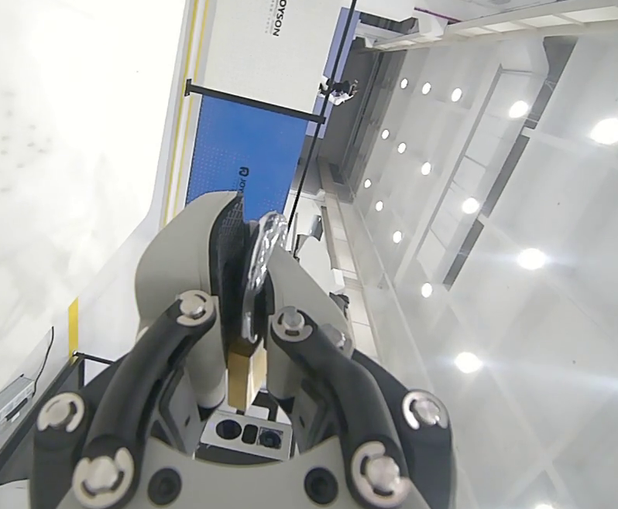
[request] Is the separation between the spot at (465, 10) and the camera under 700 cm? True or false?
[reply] false
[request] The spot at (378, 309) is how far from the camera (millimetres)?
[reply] 10371 mm
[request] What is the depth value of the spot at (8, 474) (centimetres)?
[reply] 149.6 cm
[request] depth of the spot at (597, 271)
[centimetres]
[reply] 620.4 cm
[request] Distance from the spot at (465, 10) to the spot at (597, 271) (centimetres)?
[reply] 671.0 cm
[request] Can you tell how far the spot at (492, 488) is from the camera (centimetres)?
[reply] 730.7 cm
